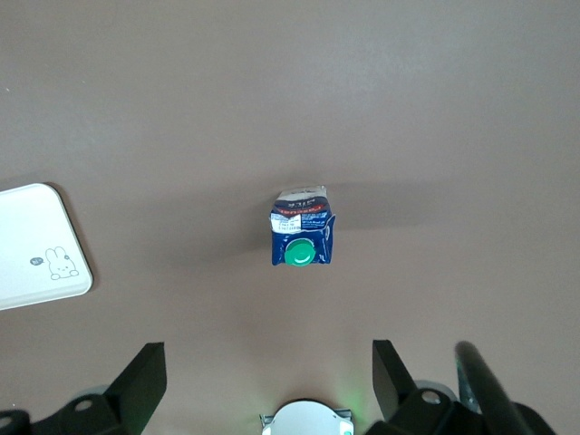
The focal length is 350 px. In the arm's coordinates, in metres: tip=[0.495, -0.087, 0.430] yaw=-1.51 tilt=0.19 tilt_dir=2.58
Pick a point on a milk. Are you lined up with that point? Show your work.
Milk: pixel (302, 238)
Where the gripper would land: (304, 212)
Gap right in the picture ≈ -0.002 m
Gap up in the picture ≈ -0.026 m
Picture right, in the arm's axes = (cos(yaw), sin(yaw)) = (cos(-1.51), sin(-1.51)) = (0.061, -0.998)
Picture up, in the arm's axes = (-sin(yaw), cos(yaw)) = (0.998, 0.061)
Move = gap right · picture right + gap up · picture up = -0.002 · (0.061, -0.998) + (-0.026) · (0.998, 0.061) = (-0.026, 0.000) m
Goal = tip + move = (0.495, -0.087) + (-0.026, 0.000) = (0.469, -0.087) m
Distance to move = √((-0.026)² + 0.000²) = 0.026 m
Lined up (within 0.02 m)? 0.026 ≥ 0.02, so no
